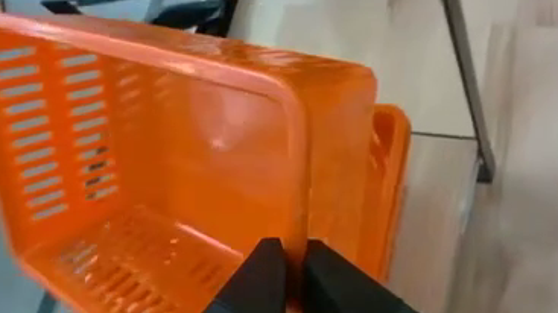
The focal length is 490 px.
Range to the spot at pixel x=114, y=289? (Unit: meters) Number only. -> 0.176
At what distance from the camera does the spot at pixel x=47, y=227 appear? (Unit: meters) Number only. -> 0.195
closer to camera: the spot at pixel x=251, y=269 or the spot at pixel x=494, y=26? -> spot at pixel x=251, y=269
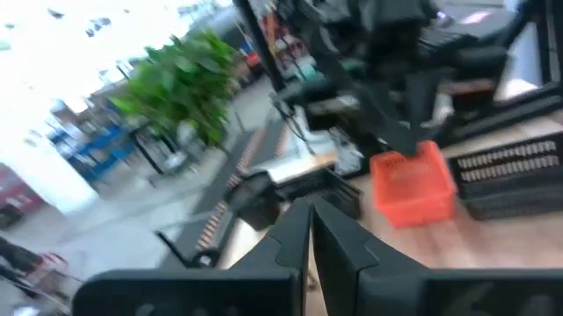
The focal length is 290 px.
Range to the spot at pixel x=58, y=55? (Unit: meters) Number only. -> 3.729
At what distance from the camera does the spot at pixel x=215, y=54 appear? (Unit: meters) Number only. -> 0.483
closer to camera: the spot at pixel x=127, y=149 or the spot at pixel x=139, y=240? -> spot at pixel x=139, y=240
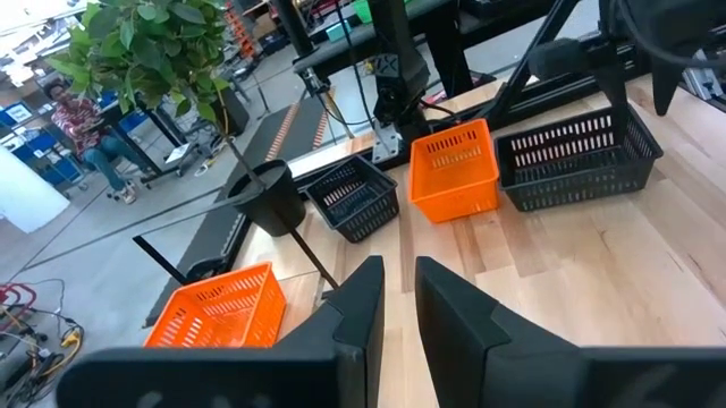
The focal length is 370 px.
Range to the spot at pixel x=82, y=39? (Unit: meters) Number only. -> 0.439
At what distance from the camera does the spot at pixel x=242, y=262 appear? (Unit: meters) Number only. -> 0.639
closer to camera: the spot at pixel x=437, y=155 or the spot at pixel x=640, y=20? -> spot at pixel x=640, y=20
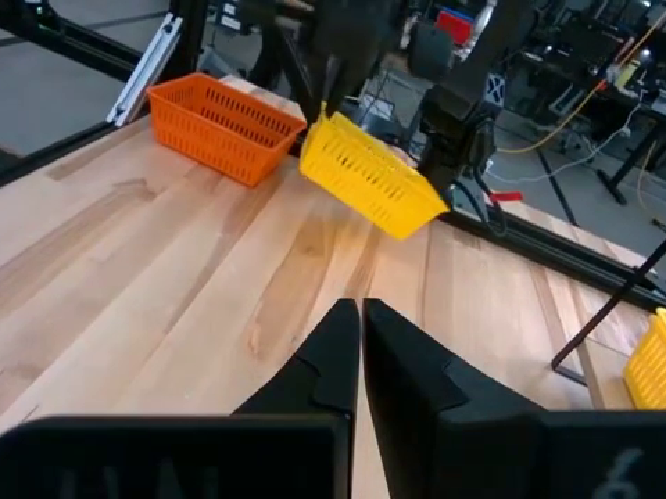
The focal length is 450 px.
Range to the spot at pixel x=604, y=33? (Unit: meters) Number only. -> 3.246
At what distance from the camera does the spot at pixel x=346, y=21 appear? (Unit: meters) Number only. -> 0.331
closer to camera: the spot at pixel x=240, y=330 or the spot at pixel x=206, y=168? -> spot at pixel x=240, y=330
